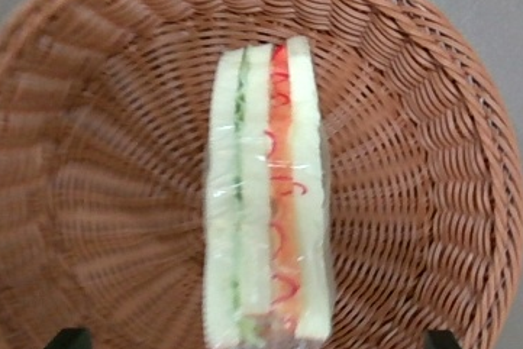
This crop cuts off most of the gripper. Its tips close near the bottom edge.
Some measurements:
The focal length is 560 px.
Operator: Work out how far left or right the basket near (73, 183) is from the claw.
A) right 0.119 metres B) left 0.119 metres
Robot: B
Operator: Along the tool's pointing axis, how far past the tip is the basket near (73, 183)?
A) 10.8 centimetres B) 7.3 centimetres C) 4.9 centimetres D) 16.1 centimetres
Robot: D
